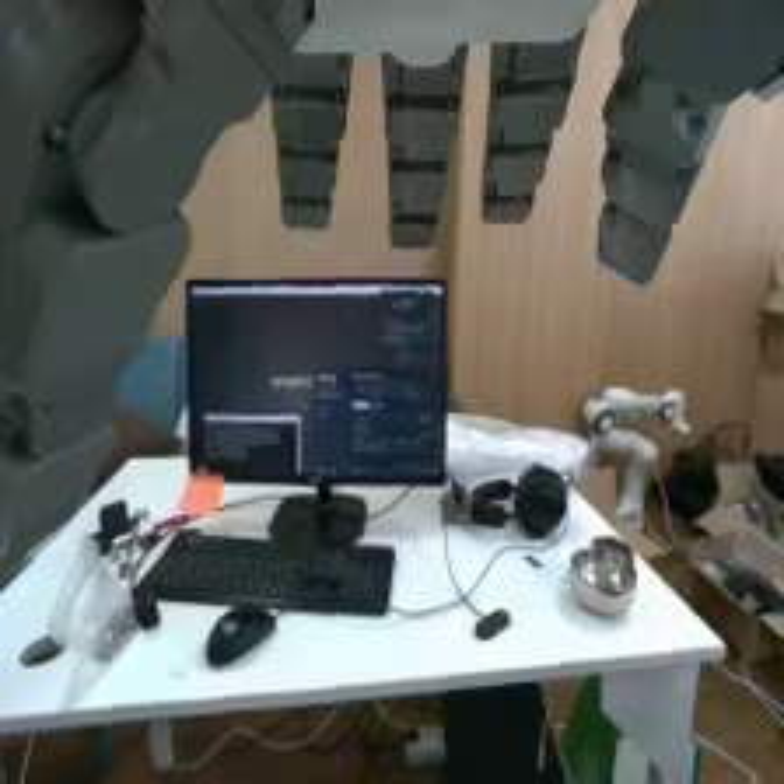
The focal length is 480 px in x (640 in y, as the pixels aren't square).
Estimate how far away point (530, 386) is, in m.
2.692
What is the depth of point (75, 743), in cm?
150.7
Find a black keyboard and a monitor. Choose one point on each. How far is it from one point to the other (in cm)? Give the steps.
Black keyboard: at (197, 568), depth: about 87.5 cm
Monitor: at (323, 386), depth: about 101.0 cm
Gap in the image plane: about 32.9 cm
Depth gap = 101.0 - 87.5 = 13.5 cm
Total distance = sqrt(gap in the image plane^2 + depth gap^2) = sqrt(32.9^2 + 13.5^2) = 35.6 cm
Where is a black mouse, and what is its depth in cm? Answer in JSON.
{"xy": [239, 631], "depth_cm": 71.2}
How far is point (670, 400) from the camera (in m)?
2.636
